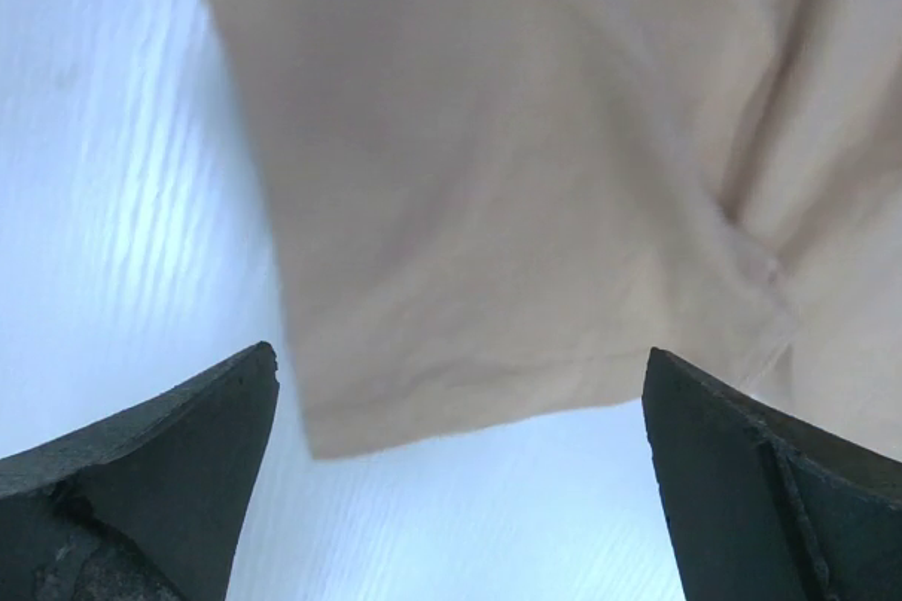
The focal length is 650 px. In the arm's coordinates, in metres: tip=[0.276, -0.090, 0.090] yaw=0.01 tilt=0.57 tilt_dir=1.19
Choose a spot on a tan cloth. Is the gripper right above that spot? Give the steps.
Tan cloth: pixel (689, 139)
Where the gripper would land: (401, 253)
Error right in the image: about 0.105 m
Error up in the image: about 0.038 m
Image right, in the arm's axes = (cos(yaw), sin(yaw)) = (cos(0.01), sin(0.01)) = (1.000, 0.010)
Image up, in the arm's axes = (-sin(yaw), cos(yaw)) = (-0.010, 1.000)
Move = error right * image right + error up * image up = 0.105 * (1.000, 0.010) + 0.038 * (-0.010, 1.000) = (0.105, 0.039) m
Goal = tip + move = (0.276, -0.090) + (0.105, 0.039) = (0.381, -0.051) m
Distance to move = sqrt(0.105^2 + 0.039^2) = 0.112 m
Lined up (within 0.02 m)? 0.112 >= 0.02, so no
